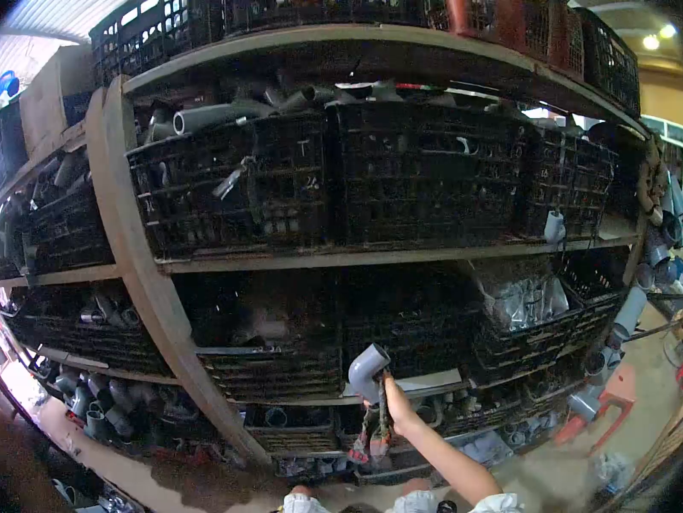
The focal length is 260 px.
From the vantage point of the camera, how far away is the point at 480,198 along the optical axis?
346 millimetres

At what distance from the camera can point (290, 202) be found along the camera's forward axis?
335 mm

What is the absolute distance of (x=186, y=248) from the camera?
0.355 m

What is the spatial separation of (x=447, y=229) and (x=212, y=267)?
376mm

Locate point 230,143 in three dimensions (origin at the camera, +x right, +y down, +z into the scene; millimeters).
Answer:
(-139, -143, 290)

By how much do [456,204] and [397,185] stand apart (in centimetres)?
9.4

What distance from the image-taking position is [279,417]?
620 mm

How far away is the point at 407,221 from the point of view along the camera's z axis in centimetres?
35.6

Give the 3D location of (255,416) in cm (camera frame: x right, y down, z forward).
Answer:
(-23.7, 44.9, 60.9)

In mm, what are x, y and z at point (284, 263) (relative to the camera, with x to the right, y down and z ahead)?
(-85, 10, 389)

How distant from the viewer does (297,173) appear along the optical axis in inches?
12.65

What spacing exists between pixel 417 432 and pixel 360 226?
0.324 m

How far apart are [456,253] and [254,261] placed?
31.1cm

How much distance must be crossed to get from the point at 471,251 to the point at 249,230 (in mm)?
337

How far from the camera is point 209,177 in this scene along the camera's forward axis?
30.7 cm

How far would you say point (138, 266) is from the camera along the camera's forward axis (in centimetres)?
38.7

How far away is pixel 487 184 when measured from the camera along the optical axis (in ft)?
1.107
